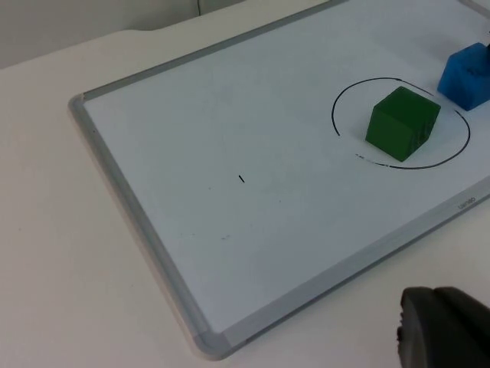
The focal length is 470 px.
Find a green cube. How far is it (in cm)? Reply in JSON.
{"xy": [402, 123], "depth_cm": 48.2}
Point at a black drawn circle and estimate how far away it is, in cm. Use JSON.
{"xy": [334, 115], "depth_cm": 56.4}
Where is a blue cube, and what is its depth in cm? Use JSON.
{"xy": [468, 74], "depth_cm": 54.5}
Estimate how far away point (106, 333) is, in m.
0.40
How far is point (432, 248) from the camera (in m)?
0.44
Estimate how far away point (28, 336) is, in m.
0.40
